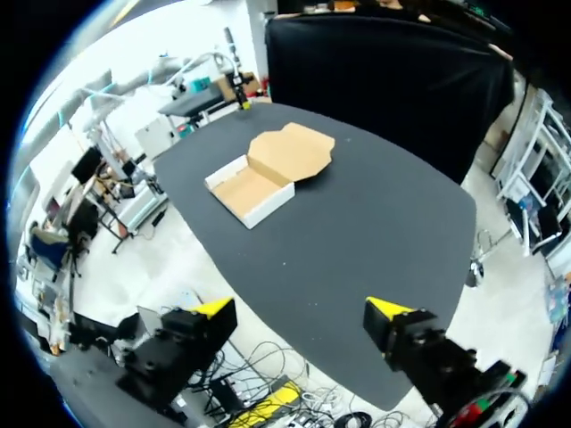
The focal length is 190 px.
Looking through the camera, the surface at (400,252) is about 35.4 centimetres away.
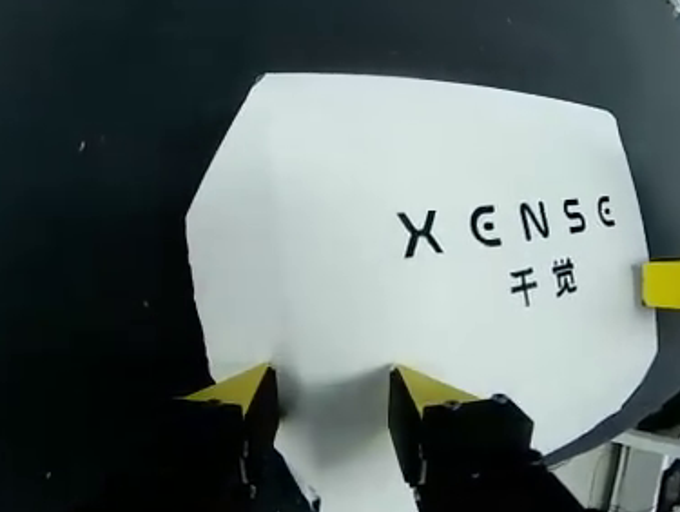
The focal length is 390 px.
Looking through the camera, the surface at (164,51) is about 14.4 centimetres away.
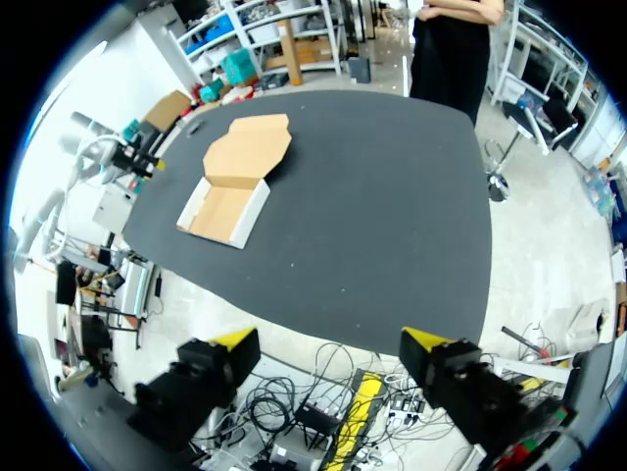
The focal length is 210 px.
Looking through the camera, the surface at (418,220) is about 34.3 centimetres away.
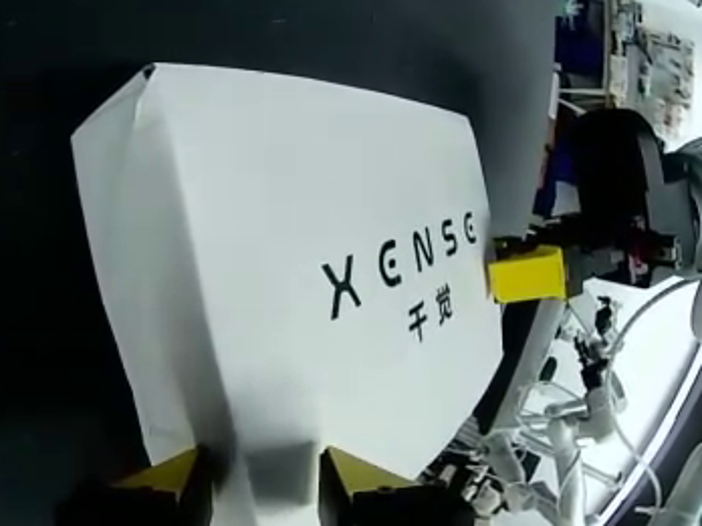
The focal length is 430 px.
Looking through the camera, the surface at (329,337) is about 11.3 centimetres away.
